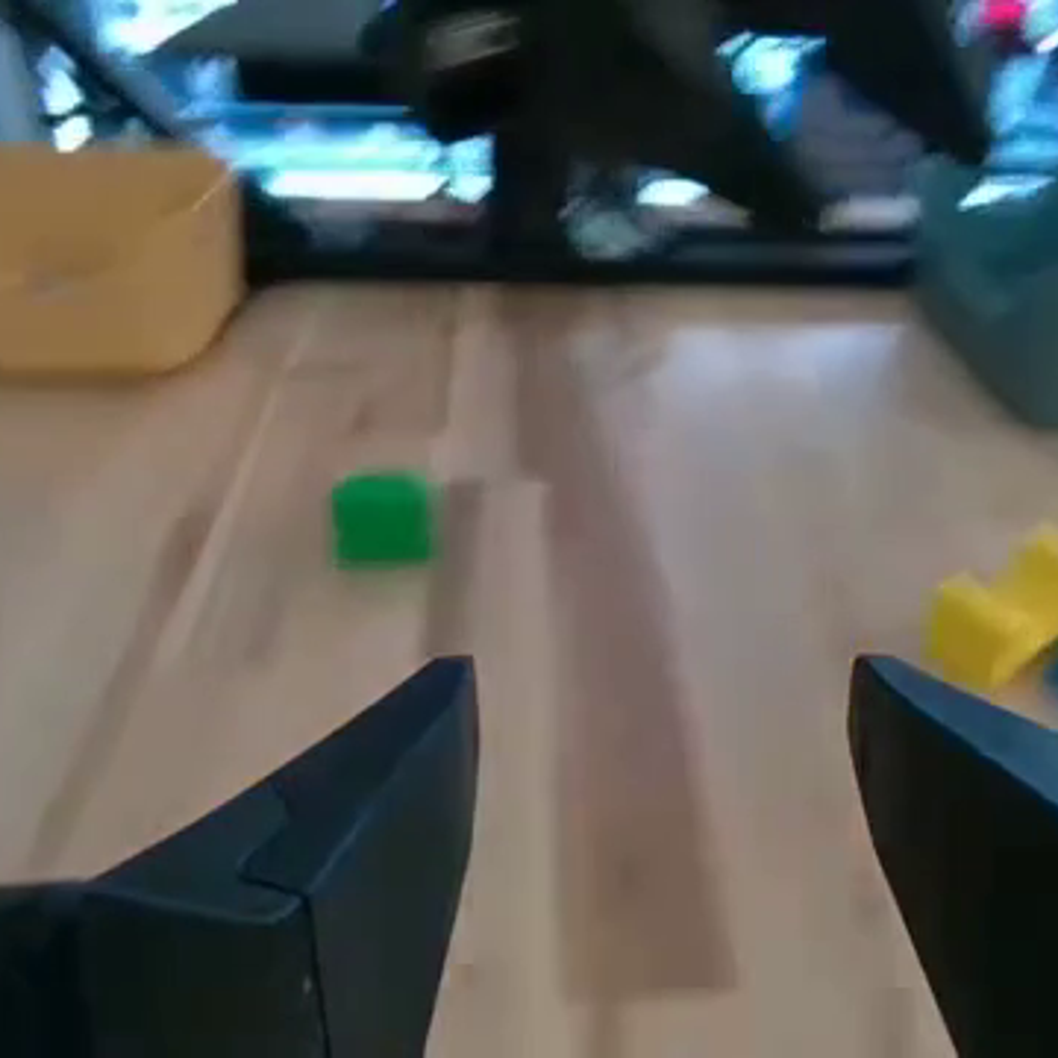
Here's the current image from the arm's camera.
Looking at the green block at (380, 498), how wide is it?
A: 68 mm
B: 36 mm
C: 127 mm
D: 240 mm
B: 36 mm
